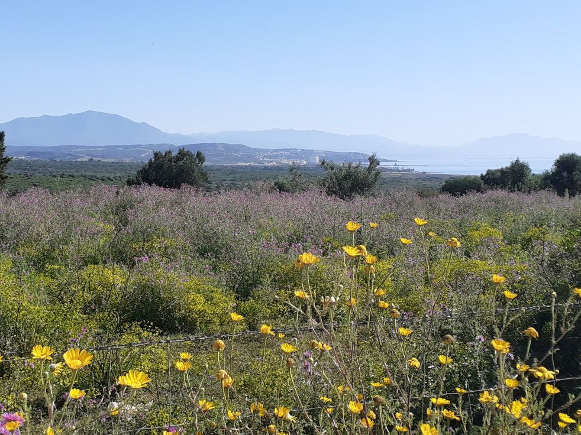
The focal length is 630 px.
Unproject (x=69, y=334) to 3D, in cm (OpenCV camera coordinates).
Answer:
(-191, 101, 531)

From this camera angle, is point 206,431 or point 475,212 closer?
point 206,431

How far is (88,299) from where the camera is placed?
646 centimetres

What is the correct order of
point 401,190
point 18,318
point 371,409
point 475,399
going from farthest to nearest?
point 401,190
point 18,318
point 475,399
point 371,409

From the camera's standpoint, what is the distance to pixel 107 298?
671 centimetres

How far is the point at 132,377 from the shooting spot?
1.81m

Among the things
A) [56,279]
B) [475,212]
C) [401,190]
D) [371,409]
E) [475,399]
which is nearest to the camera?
[371,409]

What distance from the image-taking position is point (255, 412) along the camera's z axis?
111 inches

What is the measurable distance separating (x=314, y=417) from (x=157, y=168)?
73.3 ft

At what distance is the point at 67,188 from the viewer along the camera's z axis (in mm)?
17465

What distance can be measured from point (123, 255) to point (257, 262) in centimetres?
207

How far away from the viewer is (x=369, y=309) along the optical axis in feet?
7.82

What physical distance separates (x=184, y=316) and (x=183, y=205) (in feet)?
18.6

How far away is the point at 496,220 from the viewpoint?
12656 millimetres

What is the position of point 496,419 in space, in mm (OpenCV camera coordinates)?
(610, 604, 1950)

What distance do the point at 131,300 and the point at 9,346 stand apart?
1.75 metres

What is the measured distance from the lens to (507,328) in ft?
18.8

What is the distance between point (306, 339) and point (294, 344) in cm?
36

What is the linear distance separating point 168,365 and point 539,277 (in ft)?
13.1

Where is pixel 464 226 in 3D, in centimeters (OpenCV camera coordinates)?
(309, 16, 1164)

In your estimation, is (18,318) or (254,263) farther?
(254,263)

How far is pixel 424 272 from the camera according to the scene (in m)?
6.90

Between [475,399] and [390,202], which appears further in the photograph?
[390,202]
